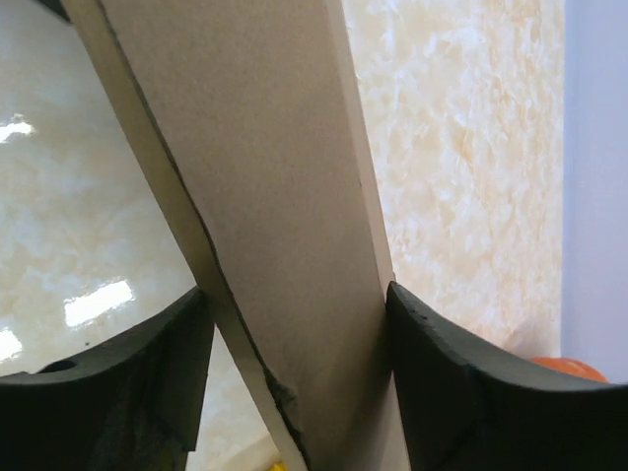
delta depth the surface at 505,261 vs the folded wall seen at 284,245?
The extra depth of the surface at 505,261 over the folded wall seen at 284,245 is 42.4 cm.
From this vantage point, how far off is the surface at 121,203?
The distance between the lens and the surface at 121,203 is 23.5 cm.
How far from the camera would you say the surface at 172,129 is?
From where the picture was taken, the surface at 172,129 is about 8.5 cm away.
